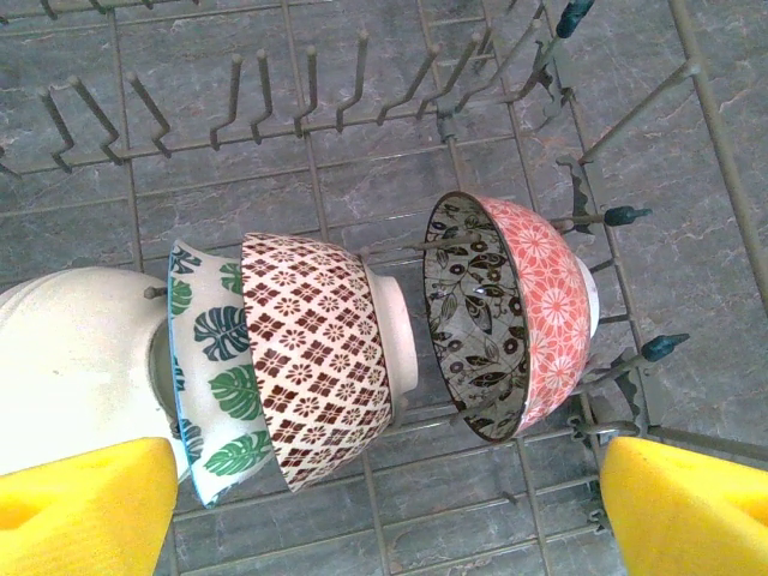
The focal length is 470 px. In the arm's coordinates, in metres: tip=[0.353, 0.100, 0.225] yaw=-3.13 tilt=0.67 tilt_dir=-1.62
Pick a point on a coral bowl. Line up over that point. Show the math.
Coral bowl: pixel (540, 300)
Going straight down, the gripper lands at: (379, 423)
Gap right in the image: about 0.059 m
Gap up in the image: about 0.044 m
Image right, in the arm's axes = (cos(yaw), sin(yaw)) = (cos(-3.13), sin(-3.13)) = (-1.000, -0.012)
Image up, in the arm's axes = (-sin(yaw), cos(yaw)) = (0.012, -1.000)
Move = gap right * image right + gap up * image up = 0.059 * (-1.000, -0.012) + 0.044 * (0.012, -1.000) = (-0.058, -0.045) m
Goal = tip + move = (0.353, 0.100) + (-0.058, -0.045) = (0.295, 0.055) m
Length of the move = sqrt((-0.058)^2 + (-0.045)^2) = 0.073 m
Lined up before the move (within 0.02 m)? 0.073 >= 0.02, so no
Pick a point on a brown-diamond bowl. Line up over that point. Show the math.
Brown-diamond bowl: pixel (318, 372)
Going straight down, the gripper lands at: (379, 423)
Gap right in the image: about -0.022 m
Gap up in the image: about 0.019 m
Image right, in the arm's axes = (cos(yaw), sin(yaw)) = (cos(-3.13), sin(-3.13)) = (-1.000, -0.012)
Image up, in the arm's axes = (-sin(yaw), cos(yaw)) = (0.012, -1.000)
Move = gap right * image right + gap up * image up = -0.022 * (-1.000, -0.012) + 0.019 * (0.012, -1.000) = (0.022, -0.019) m
Goal = tip + move = (0.353, 0.100) + (0.022, -0.019) = (0.375, 0.081) m
Length of the move = sqrt(0.022^2 + (-0.019)^2) = 0.029 m
Lined up before the move (within 0.02 m)? 0.029 >= 0.02, so no
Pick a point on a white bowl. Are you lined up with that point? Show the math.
White bowl: pixel (72, 360)
Going straight down, the gripper lands at: (379, 423)
Gap right in the image: about -0.114 m
Gap up in the image: about 0.023 m
Image right, in the arm's axes = (cos(yaw), sin(yaw)) = (cos(-3.13), sin(-3.13)) = (-1.000, -0.012)
Image up, in the arm's axes = (-sin(yaw), cos(yaw)) = (0.012, -1.000)
Move = gap right * image right + gap up * image up = -0.114 * (-1.000, -0.012) + 0.023 * (0.012, -1.000) = (0.114, -0.022) m
Goal = tip + move = (0.353, 0.100) + (0.114, -0.022) = (0.467, 0.078) m
Length of the move = sqrt(0.114^2 + (-0.022)^2) = 0.116 m
Lined up (within 0.02 m)? 0.116 >= 0.02, so no
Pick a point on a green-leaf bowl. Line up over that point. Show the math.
Green-leaf bowl: pixel (210, 396)
Going straight down, the gripper lands at: (379, 423)
Gap right in the image: about -0.062 m
Gap up in the image: about 0.011 m
Image right, in the arm's axes = (cos(yaw), sin(yaw)) = (cos(-3.13), sin(-3.13)) = (-1.000, -0.012)
Image up, in the arm's axes = (-sin(yaw), cos(yaw)) = (0.012, -1.000)
Move = gap right * image right + gap up * image up = -0.062 * (-1.000, -0.012) + 0.011 * (0.012, -1.000) = (0.062, -0.010) m
Goal = tip + move = (0.353, 0.100) + (0.062, -0.010) = (0.415, 0.090) m
Length of the move = sqrt(0.062^2 + (-0.010)^2) = 0.063 m
Lined up before the move (within 0.02 m)? 0.063 >= 0.02, so no
